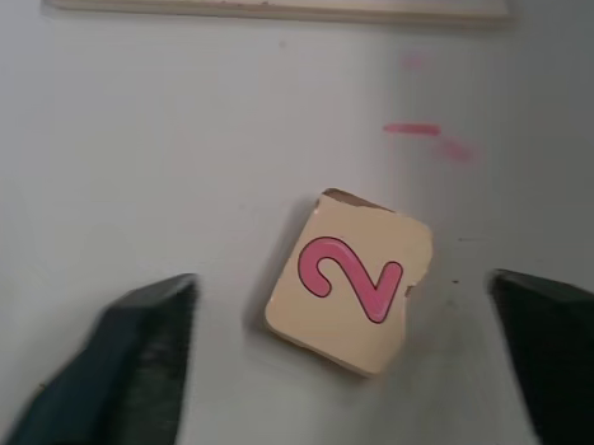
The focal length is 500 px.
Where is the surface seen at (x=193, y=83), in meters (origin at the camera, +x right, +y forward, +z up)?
(-0.026, 0.127, 0.035)

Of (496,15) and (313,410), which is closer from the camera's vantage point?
(313,410)

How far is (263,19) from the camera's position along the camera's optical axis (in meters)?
0.14

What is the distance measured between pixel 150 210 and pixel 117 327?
3.9 centimetres

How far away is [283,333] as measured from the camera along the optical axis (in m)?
0.10

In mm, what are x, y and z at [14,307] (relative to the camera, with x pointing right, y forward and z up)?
(-56, 98, -17)

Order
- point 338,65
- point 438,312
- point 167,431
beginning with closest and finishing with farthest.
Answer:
point 167,431 → point 438,312 → point 338,65

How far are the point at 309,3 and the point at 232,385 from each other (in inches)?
4.02

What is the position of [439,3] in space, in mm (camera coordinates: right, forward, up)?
(40, 143, 62)

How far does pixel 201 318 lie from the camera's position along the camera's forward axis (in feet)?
0.33

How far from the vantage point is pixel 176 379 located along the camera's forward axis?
0.282 feet

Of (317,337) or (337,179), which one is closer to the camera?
(317,337)

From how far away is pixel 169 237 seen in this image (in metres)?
0.11

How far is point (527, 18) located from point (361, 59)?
0.179 feet

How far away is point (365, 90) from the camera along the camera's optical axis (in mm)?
130

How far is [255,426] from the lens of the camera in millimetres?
91

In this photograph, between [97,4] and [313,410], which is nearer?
[313,410]

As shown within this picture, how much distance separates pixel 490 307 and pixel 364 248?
30 mm

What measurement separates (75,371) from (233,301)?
0.04 meters

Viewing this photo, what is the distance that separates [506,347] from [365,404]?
30 millimetres

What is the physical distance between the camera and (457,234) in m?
0.11

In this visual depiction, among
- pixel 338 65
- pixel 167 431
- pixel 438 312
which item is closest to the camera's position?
pixel 167 431

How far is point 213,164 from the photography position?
117 millimetres
